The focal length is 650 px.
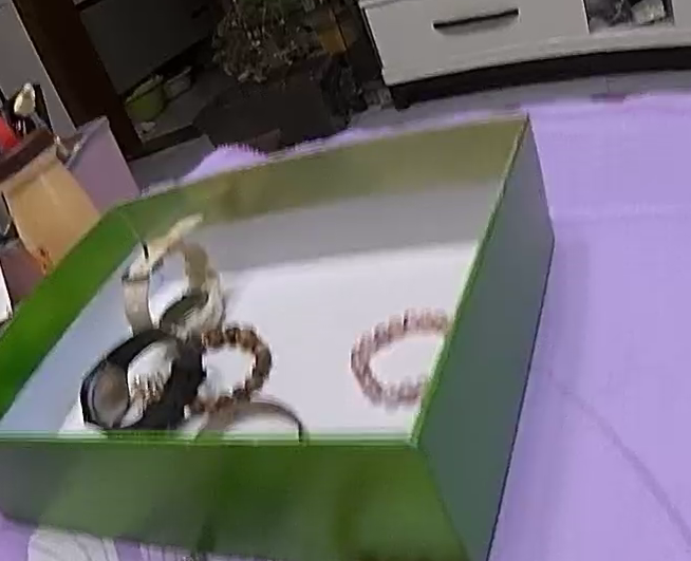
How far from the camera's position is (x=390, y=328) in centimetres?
31.4

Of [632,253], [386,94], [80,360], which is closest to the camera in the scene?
[632,253]

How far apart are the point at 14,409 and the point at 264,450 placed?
0.763 feet

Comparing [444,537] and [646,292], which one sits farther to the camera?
[646,292]

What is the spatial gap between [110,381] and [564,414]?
23.7 centimetres

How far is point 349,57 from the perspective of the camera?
2.004m

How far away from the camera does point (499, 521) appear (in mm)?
207

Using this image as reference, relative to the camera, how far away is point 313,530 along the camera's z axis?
197mm

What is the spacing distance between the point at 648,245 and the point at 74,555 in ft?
1.053

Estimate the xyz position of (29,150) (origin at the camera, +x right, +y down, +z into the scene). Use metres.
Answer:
(-0.247, -0.114, 0.463)

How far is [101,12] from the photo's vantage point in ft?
9.664

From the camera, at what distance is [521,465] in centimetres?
22.4

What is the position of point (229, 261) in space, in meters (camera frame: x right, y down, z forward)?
(-0.075, -0.014, 0.421)

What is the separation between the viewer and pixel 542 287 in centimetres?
29.3

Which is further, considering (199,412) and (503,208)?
(199,412)

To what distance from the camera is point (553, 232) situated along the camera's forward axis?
34.1cm

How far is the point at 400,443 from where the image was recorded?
15.4 cm

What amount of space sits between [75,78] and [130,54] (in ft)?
2.061

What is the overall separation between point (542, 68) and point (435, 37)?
314 mm

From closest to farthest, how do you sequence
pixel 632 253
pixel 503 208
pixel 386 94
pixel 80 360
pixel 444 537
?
pixel 444 537
pixel 503 208
pixel 632 253
pixel 80 360
pixel 386 94

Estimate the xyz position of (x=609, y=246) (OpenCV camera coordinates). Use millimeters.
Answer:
(133, -22, 316)

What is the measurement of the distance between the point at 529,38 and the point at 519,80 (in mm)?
150
